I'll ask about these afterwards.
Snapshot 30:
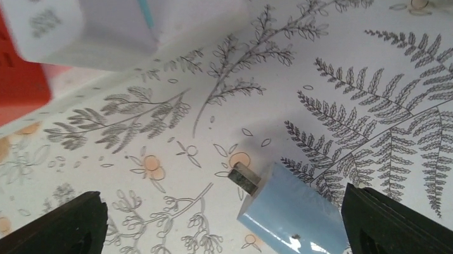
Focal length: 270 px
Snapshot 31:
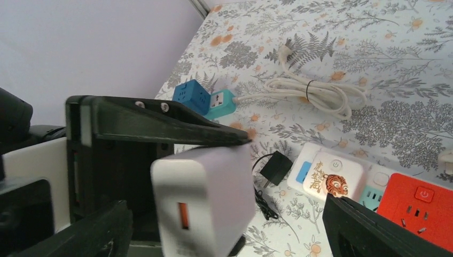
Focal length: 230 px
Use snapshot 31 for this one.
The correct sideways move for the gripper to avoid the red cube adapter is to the left.
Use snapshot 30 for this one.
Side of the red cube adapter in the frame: left.
